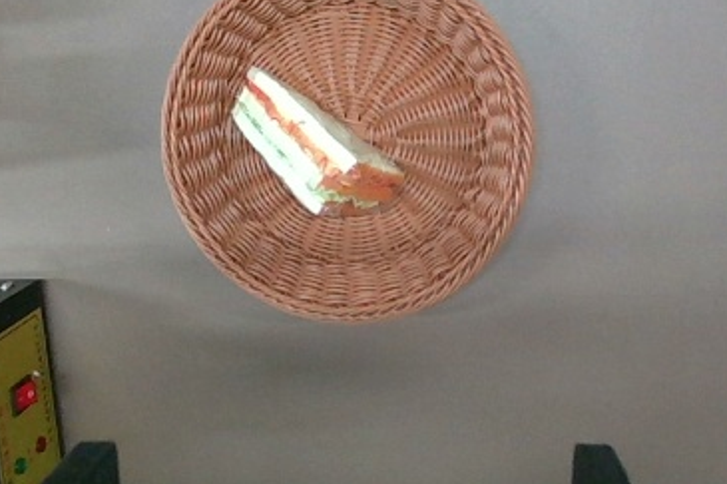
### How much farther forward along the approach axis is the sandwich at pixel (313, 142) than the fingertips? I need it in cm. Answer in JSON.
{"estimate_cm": 40.3}

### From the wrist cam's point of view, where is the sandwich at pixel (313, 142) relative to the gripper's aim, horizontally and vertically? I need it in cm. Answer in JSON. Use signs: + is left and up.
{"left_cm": 5.4, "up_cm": 3.4}

